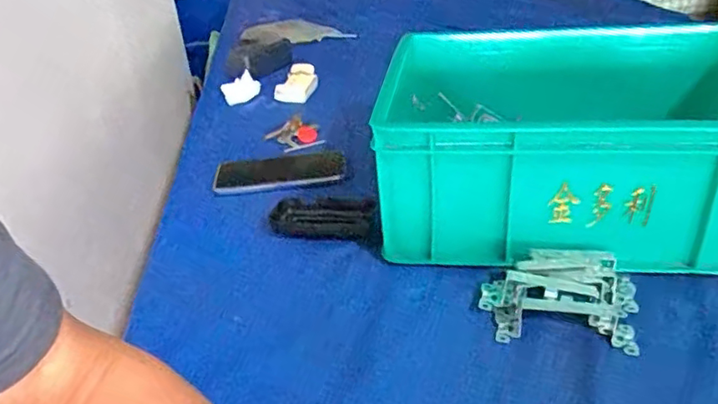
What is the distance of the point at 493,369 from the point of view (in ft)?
1.552

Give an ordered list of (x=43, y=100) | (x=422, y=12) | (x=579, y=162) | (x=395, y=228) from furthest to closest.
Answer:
(x=422, y=12) > (x=43, y=100) > (x=395, y=228) > (x=579, y=162)

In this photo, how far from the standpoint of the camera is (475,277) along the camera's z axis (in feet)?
1.714

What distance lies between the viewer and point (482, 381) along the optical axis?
47.4 centimetres

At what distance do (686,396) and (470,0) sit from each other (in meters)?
1.351

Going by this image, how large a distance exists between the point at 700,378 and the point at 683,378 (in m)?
0.012

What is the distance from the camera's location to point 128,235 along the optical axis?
124.2 cm

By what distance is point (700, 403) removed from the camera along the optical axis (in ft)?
1.322

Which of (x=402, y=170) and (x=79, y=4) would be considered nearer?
(x=402, y=170)

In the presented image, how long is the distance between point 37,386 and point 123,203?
99.6 cm

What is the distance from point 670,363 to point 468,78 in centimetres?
42.3

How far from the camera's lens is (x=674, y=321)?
462 millimetres

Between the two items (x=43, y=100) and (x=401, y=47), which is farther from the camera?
(x=43, y=100)

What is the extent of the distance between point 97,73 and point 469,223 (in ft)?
3.339

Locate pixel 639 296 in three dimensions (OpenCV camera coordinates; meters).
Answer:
(0.239, 0.081, 0.491)

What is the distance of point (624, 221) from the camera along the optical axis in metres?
0.496

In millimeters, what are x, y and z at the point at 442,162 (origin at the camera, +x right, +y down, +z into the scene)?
(71, -34, 494)

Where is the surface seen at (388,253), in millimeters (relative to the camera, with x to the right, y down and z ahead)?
(28, 49, 551)

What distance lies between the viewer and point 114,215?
1.248 metres

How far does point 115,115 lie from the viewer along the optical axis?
1.263 m

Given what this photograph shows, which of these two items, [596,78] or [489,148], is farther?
[596,78]

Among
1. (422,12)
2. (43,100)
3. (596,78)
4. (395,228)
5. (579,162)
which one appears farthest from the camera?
(422,12)

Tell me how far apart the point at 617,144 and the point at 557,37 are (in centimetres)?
30.6
